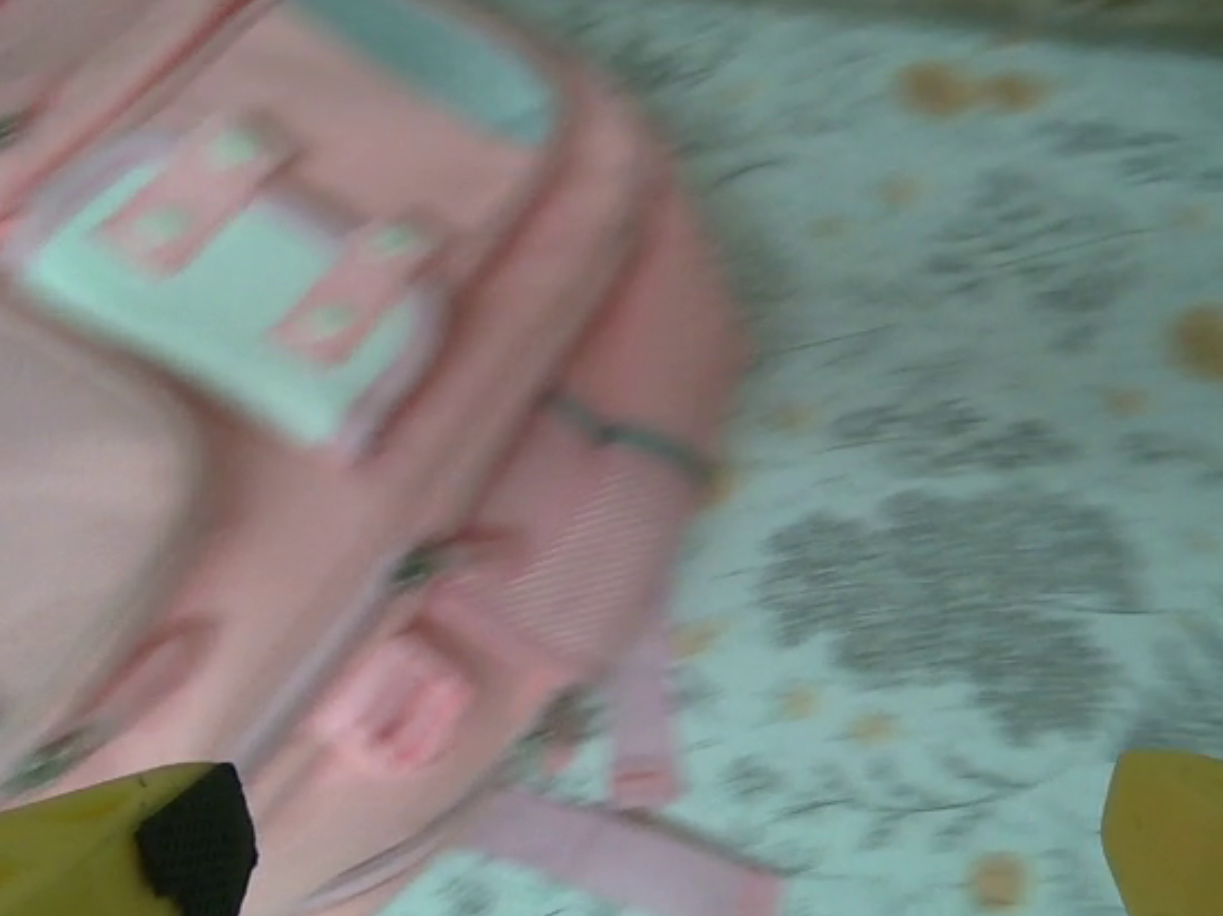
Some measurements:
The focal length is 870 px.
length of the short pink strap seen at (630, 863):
11.1 cm
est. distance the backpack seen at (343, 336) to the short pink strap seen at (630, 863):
20.4 cm
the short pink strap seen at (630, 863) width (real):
2.7 cm
